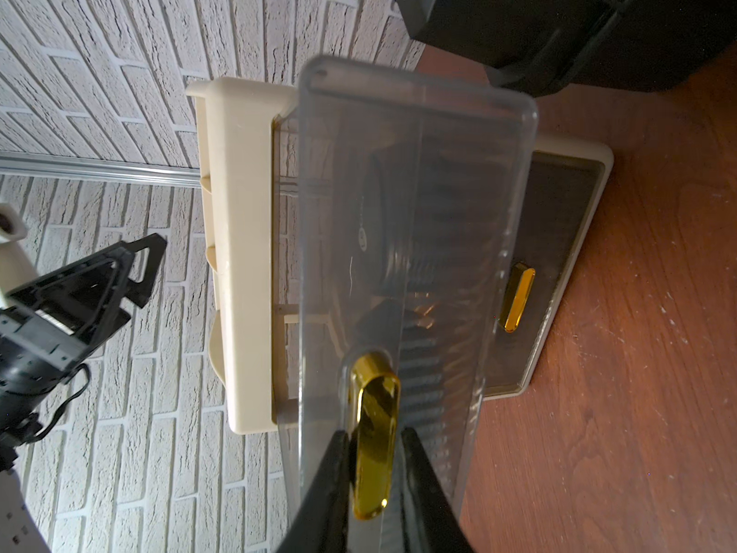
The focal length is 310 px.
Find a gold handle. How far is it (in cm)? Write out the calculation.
Location: (372, 404)
Opposite edges: (352, 436), (394, 436)
Span in the image = 394 - 352 = 42 px
True span ≈ 1.2 cm
Depth = focal length * true span / span in the image = 310 * 1.2 / 42 = 8.9 cm
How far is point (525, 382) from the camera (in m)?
0.277
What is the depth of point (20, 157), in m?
0.648
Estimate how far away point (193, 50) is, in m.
0.491
